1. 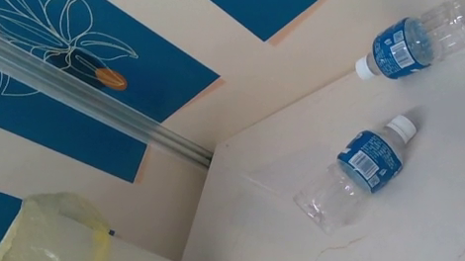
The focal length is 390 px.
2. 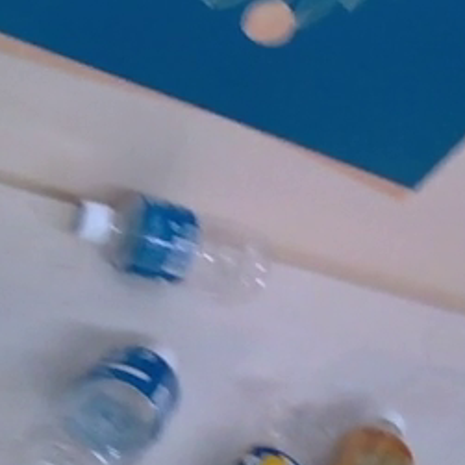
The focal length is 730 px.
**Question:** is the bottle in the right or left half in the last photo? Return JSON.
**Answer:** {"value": "left"}

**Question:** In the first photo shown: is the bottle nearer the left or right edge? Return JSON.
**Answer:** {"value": "right"}

